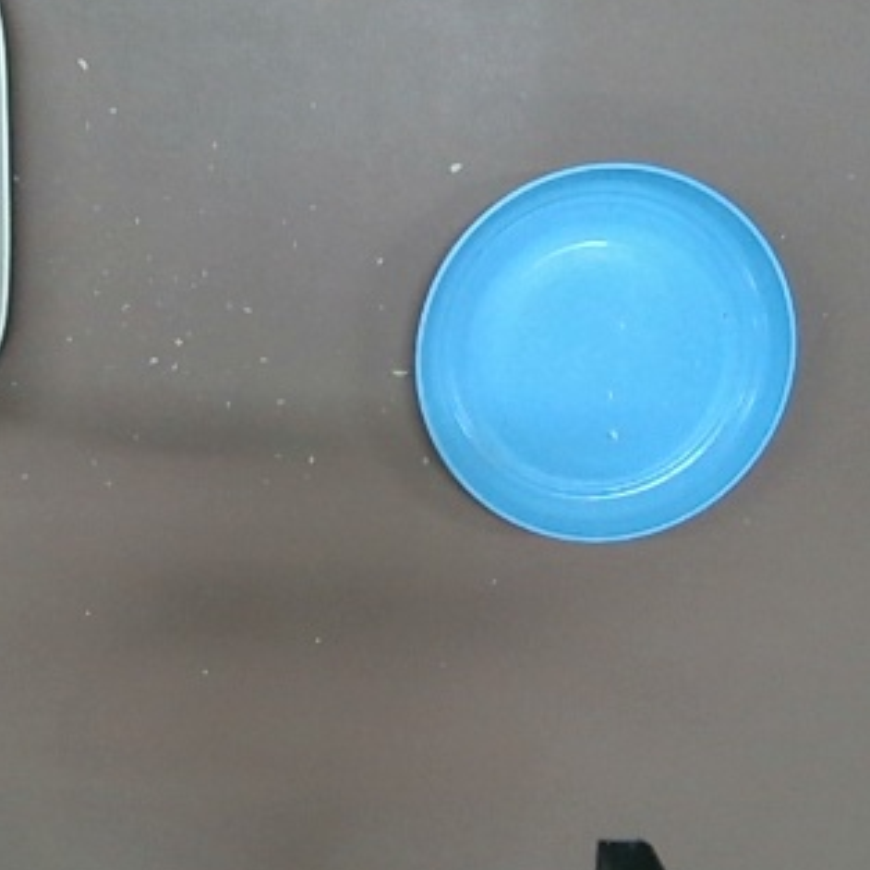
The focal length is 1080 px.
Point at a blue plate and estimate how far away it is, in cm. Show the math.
Position in the image: (608, 320)
Edge pixels: (416, 353), (793, 353)
Apparent size = 793 - 416 = 377 px
Physical size ≈ 19.7 cm
Depth = focal length × physical size / apparent size = 1080 × 19.7 / 377 = 56.4 cm
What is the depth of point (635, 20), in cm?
53.9
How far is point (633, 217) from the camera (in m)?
0.551
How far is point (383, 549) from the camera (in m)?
0.606
